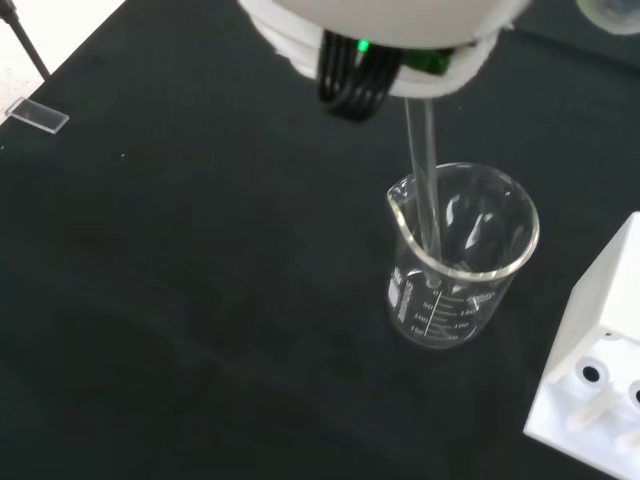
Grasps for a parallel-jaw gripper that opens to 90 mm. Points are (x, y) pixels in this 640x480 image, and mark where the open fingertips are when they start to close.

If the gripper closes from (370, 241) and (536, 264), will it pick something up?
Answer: Yes

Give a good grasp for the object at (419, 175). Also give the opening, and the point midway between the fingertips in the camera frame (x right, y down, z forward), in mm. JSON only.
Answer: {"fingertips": [[369, 218], [534, 275]], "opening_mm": 90, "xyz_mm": [67, 3, 324]}

